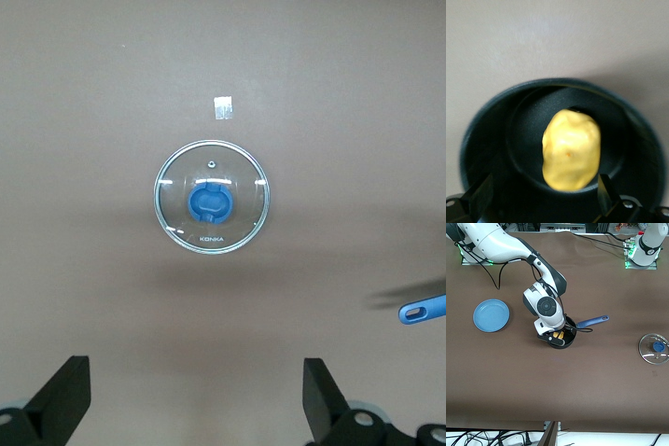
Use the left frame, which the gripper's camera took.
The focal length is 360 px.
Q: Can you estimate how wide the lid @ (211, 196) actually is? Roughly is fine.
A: 7 inches
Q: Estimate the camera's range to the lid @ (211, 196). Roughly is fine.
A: 19 inches
